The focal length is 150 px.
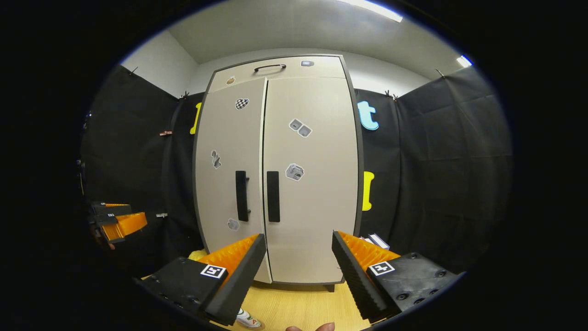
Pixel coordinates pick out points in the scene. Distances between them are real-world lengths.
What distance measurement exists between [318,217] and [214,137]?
373 mm

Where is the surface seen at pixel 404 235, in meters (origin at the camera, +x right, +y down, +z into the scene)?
(0.845, 0.577, 0.784)

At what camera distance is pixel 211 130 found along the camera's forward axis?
363 mm

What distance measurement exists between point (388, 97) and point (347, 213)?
124.2 cm

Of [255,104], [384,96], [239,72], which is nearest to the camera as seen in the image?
[255,104]

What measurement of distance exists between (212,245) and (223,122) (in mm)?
448

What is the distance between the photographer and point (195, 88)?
88.0 cm

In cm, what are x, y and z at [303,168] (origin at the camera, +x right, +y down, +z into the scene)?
(2.2, 0.0, 35.6)

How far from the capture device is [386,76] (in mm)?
976

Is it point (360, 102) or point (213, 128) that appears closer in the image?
point (213, 128)

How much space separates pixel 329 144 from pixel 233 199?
286 mm

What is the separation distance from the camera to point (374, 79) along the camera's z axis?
0.98 m

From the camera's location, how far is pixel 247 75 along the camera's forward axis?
41.8 cm

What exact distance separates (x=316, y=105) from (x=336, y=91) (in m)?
0.09

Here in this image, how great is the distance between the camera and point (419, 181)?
29.26 inches

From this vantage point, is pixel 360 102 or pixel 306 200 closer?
pixel 306 200

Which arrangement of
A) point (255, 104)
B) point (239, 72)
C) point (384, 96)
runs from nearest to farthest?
point (255, 104) → point (239, 72) → point (384, 96)

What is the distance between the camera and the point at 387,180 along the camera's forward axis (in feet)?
3.06

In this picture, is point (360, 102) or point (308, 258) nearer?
point (308, 258)

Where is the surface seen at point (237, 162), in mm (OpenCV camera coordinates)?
(-136, -19, 329)

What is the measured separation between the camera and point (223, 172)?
34.4 cm

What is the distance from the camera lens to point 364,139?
94.3cm

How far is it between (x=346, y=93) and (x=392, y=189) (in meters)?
0.93
